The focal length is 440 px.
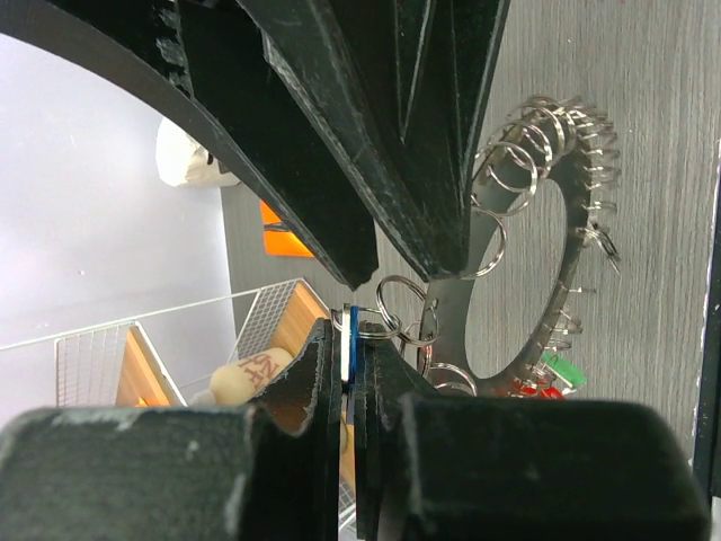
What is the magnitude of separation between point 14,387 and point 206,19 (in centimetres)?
71.6

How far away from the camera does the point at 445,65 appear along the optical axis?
0.355 ft

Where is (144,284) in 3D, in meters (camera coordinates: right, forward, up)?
(-0.361, 0.733, -0.019)

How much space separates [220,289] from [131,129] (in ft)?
1.01

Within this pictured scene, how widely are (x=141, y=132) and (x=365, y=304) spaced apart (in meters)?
0.47

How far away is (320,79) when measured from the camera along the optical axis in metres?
0.09

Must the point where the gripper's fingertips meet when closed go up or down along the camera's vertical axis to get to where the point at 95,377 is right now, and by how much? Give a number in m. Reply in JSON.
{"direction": "down", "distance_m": 0.119}

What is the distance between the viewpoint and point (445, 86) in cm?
10.9

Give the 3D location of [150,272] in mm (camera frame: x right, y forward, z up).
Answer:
(-353, 737, 1)

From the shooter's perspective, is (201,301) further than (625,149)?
Yes

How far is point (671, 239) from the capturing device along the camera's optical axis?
34.2 centimetres

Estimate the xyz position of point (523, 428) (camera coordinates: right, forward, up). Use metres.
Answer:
(0.012, 0.033, -0.012)

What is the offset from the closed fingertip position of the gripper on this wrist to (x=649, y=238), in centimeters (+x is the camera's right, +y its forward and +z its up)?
(23.5, 20.3, 4.6)

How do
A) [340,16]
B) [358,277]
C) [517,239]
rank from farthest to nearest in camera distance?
[517,239]
[358,277]
[340,16]

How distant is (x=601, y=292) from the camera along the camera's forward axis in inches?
15.15

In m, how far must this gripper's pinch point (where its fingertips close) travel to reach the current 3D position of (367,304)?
0.43

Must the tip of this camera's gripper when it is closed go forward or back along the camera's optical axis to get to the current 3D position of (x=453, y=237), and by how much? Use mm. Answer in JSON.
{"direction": "back", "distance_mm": 40}

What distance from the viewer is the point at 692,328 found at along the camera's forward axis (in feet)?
1.12

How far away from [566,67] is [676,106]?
0.09m

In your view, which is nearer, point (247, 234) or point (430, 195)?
point (430, 195)

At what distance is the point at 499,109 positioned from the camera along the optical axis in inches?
16.46

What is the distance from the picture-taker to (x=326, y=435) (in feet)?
0.14

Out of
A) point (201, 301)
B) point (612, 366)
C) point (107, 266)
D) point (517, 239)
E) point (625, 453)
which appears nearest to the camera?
point (625, 453)

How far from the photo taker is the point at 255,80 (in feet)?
0.38

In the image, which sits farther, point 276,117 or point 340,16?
point 276,117

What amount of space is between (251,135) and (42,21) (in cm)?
5.1

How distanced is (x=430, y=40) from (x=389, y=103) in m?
0.02
